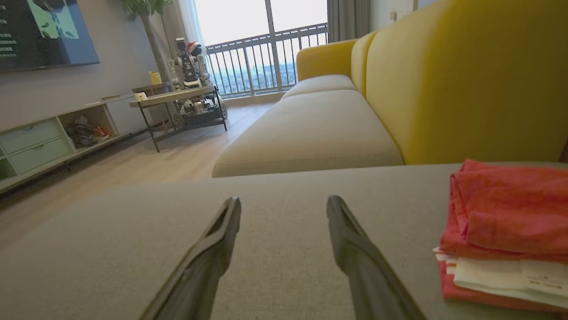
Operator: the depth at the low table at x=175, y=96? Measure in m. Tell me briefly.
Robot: 2.14 meters or so.
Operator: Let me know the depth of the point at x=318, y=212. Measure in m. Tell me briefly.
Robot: 0.32 meters from the camera.
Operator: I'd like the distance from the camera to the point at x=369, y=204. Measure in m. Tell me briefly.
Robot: I'd say 0.33 meters.
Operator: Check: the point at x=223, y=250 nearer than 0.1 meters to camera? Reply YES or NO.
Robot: YES
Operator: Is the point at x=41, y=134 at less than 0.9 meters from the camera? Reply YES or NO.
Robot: NO
